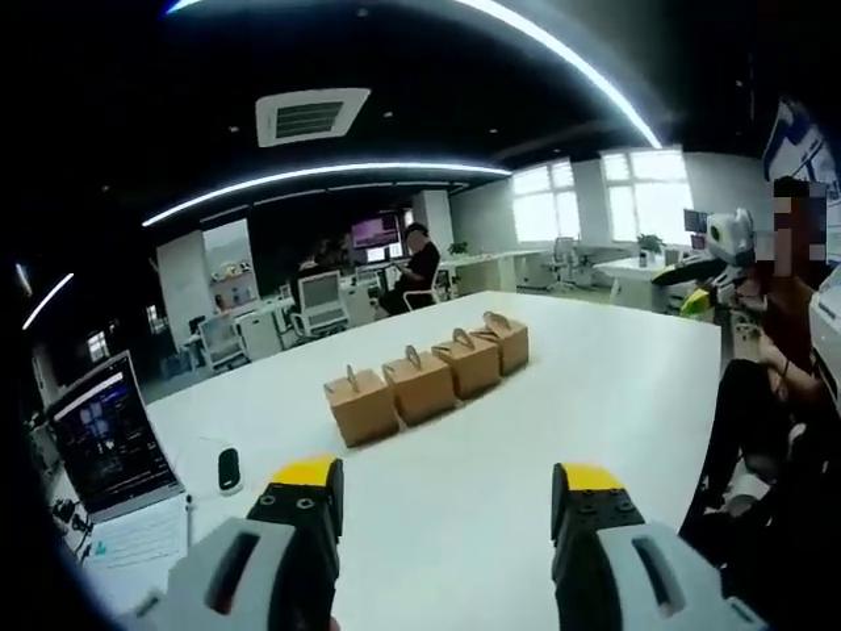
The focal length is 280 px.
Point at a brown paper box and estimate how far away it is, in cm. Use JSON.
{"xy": [360, 400], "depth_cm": 40.7}
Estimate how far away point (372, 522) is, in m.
0.270
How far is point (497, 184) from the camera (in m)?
5.520
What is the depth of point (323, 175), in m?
3.887
